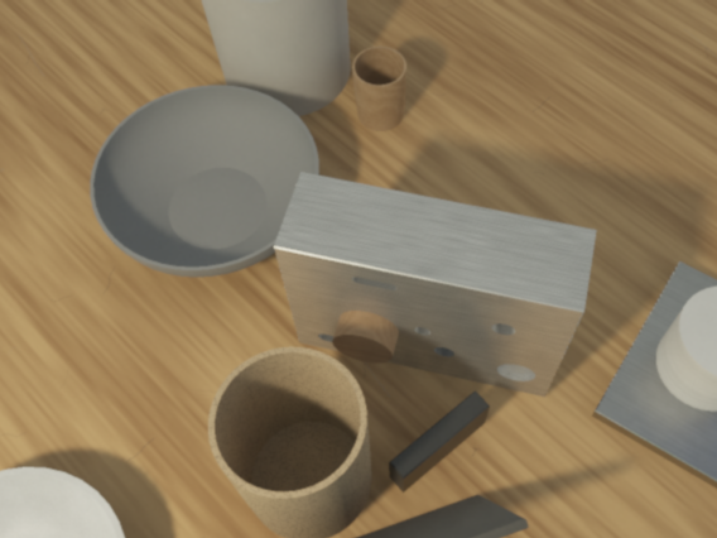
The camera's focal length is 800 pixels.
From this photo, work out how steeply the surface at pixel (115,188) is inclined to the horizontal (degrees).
52

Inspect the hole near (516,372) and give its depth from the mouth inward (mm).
4

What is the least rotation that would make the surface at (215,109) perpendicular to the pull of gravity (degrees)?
58

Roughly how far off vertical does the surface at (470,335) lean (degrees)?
0

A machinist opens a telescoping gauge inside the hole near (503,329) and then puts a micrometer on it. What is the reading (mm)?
11

